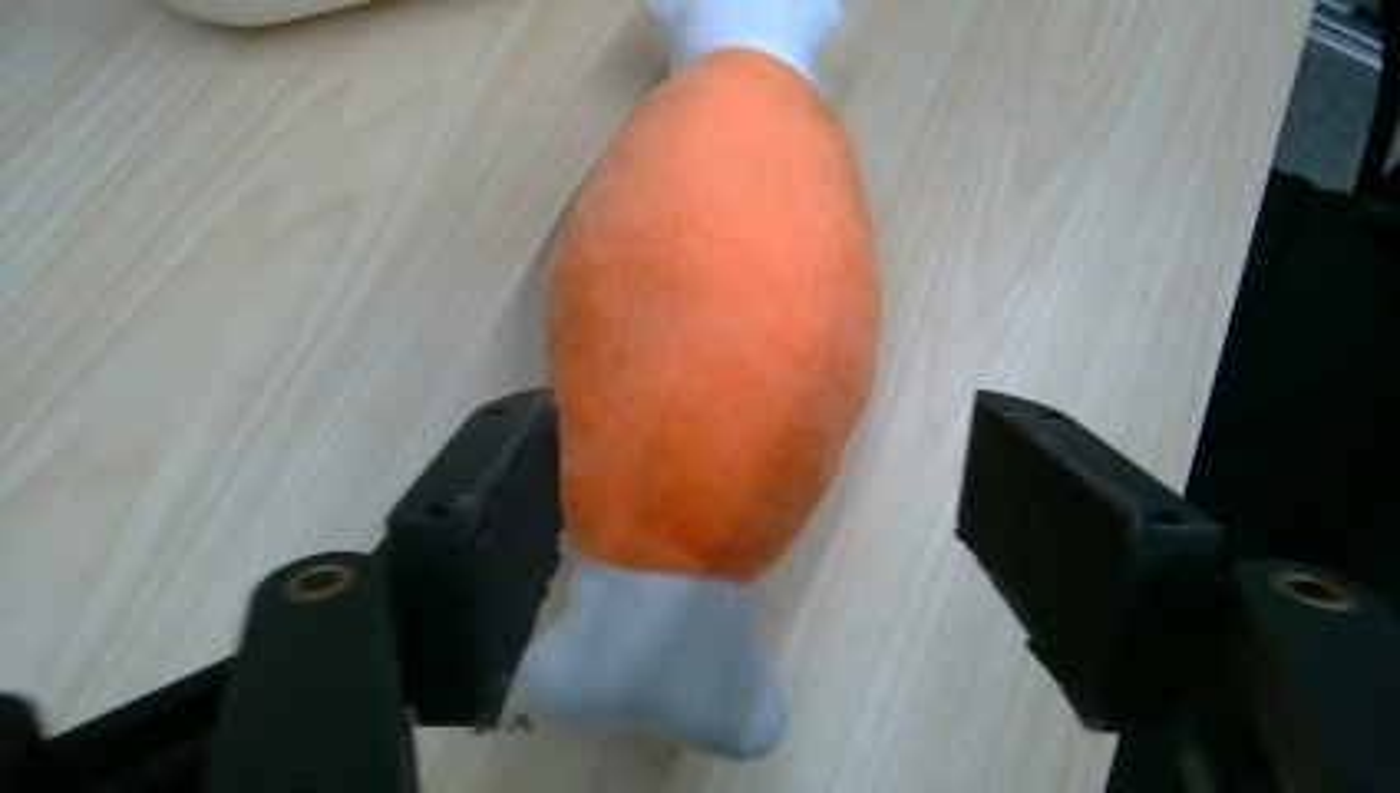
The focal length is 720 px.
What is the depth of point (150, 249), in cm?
18.5
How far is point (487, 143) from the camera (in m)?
0.202
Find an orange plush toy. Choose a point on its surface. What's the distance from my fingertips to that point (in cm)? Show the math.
Where the fingertips would meet: pixel (761, 444), depth ≈ 11.4 cm
Orange plush toy: pixel (711, 282), depth ≈ 13.7 cm
Forward = object depth − fingertip depth = 13.7 − 11.4 = 2.3 cm
Right of the fingertips ≈ -0.7 cm
Down from the fingertips ≈ -2.9 cm
Total distance = √(forward² + right² + down²) = √(2.3² + (-0.7)² + (-2.9)²) = 3.8 cm
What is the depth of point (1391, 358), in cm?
30.2
